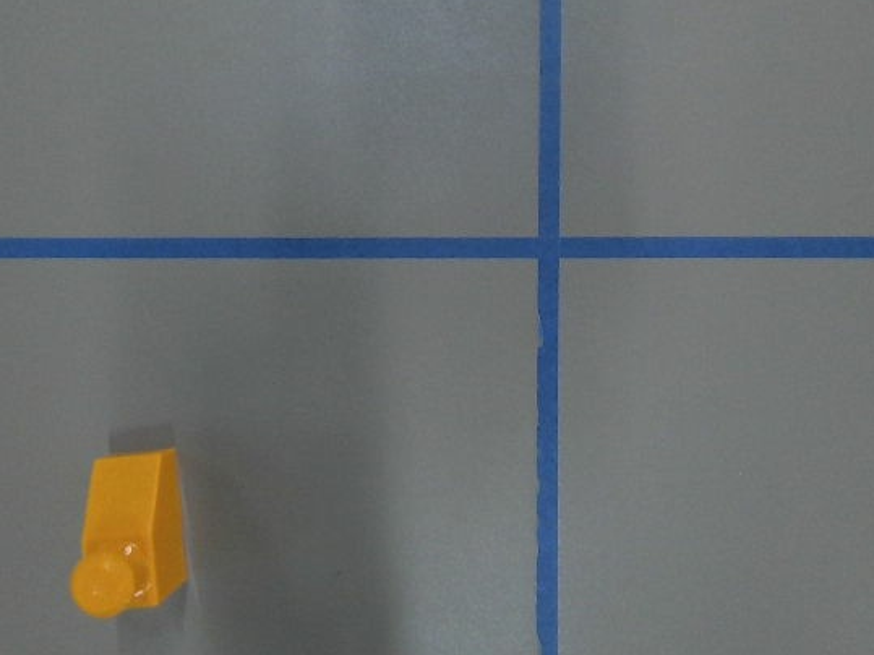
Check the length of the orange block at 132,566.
Approximately 0.065m.
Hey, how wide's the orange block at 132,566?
I'd estimate 0.043m.
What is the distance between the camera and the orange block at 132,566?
That's 0.308m.
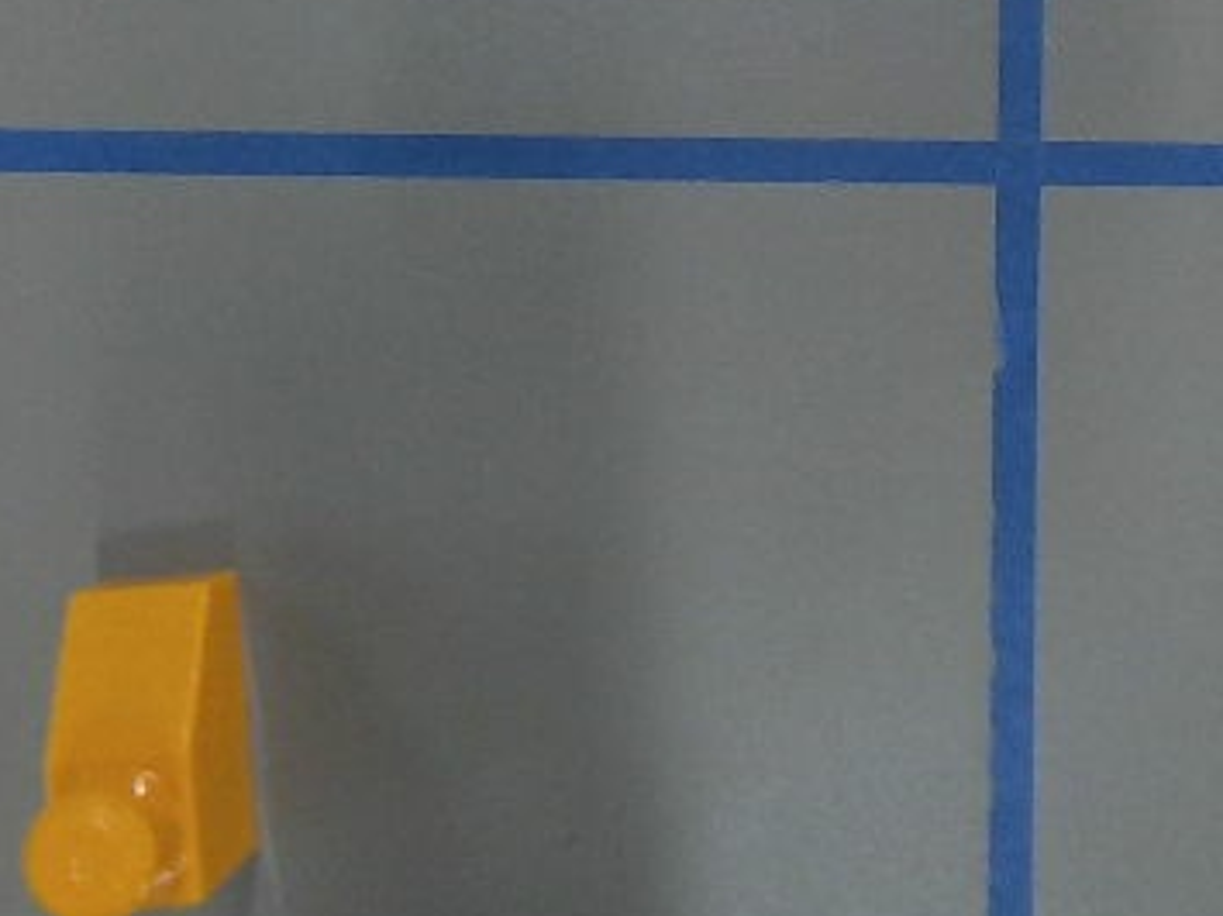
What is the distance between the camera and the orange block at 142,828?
That's 0.308m.
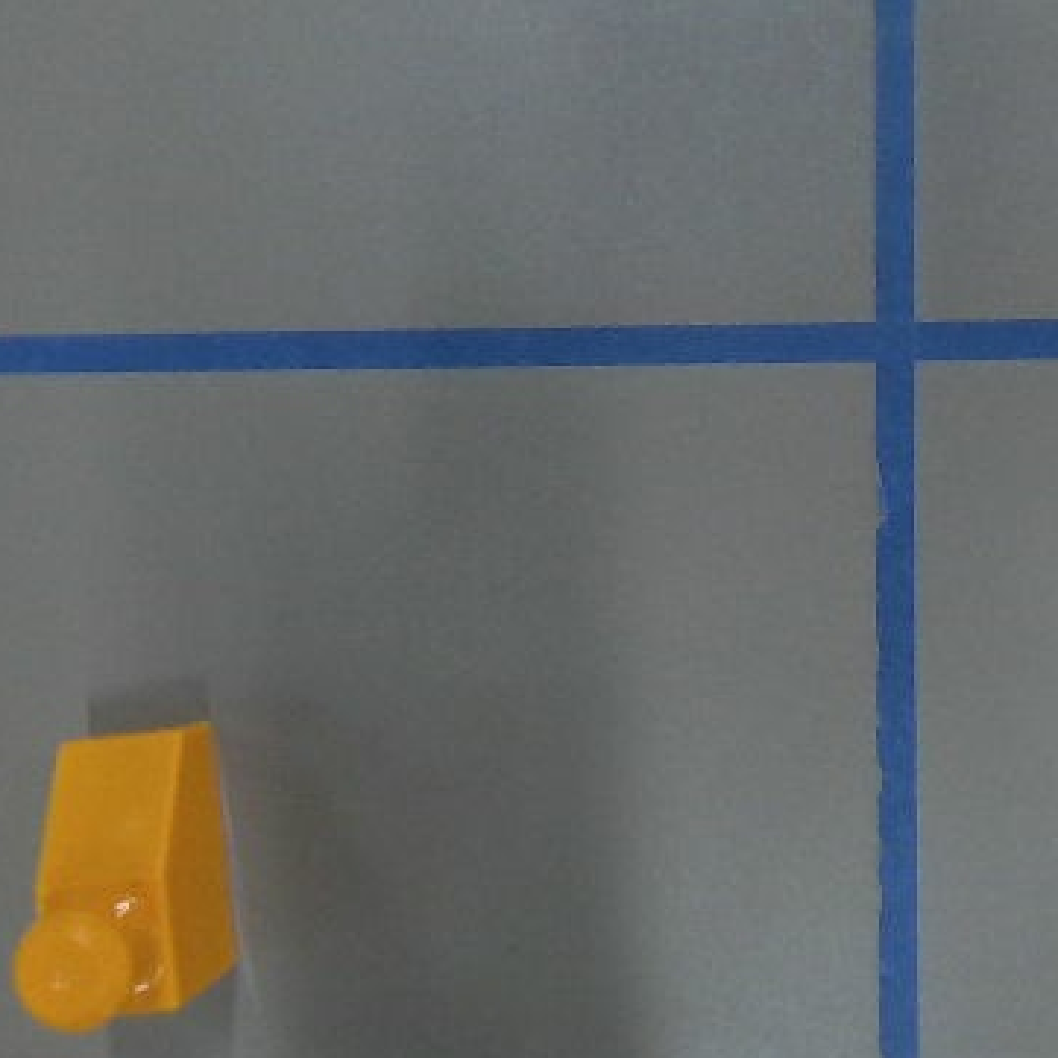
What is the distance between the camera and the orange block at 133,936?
That's 0.302m.
